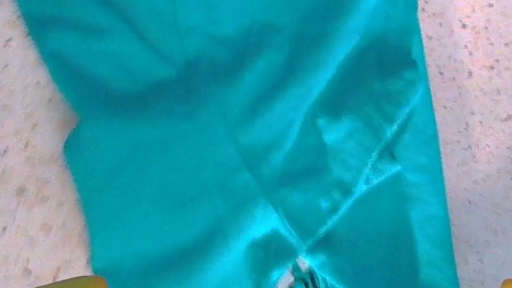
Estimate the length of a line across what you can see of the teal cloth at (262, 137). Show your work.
Physical size ≈ 19.9 cm
Edge pixels: (72, 170), (431, 108)
Apparent size = sqrt((431 - 72)^2 + (170 - 108)^2) = 364 px
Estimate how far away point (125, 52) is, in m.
0.190
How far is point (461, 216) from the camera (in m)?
0.289
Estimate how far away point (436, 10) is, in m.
0.270
